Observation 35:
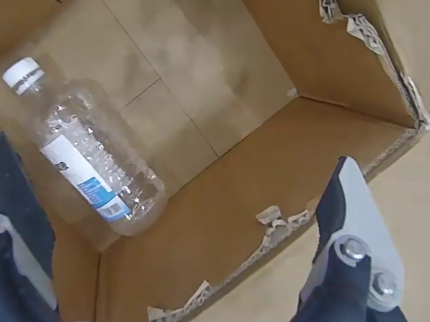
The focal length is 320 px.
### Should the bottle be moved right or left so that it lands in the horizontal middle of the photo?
Right.

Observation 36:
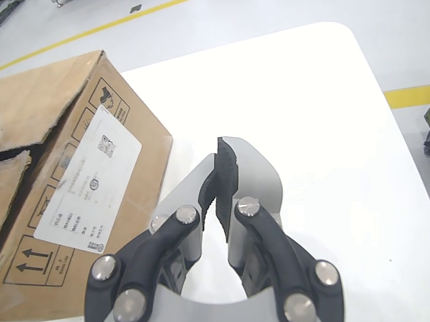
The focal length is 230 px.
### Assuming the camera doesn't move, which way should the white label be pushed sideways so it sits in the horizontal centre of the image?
Right.

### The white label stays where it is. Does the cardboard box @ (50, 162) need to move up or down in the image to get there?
Down.

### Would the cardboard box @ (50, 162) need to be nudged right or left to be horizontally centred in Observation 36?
Right.

